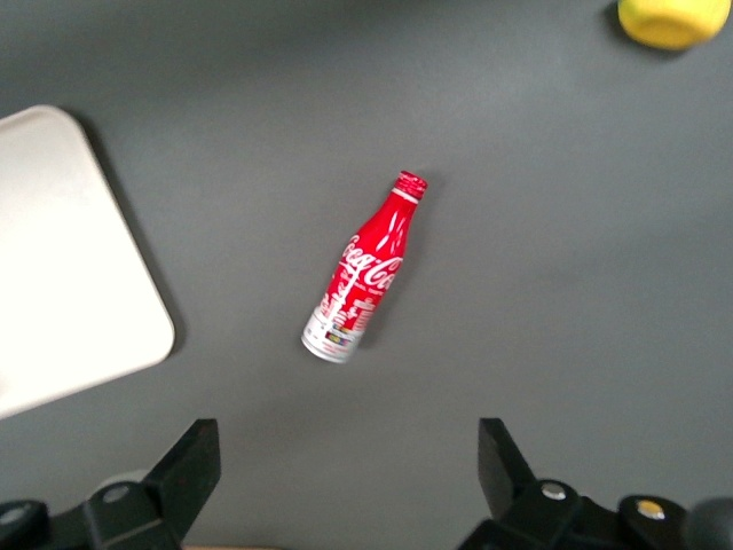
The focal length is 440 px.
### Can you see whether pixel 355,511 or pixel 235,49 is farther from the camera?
Pixel 355,511

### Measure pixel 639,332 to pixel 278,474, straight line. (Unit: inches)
Around 16.3 inches

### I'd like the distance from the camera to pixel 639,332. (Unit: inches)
Around 17.7 inches

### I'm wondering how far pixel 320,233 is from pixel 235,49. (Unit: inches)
Around 7.3 inches

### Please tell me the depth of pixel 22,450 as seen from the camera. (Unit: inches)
Around 19.1 inches

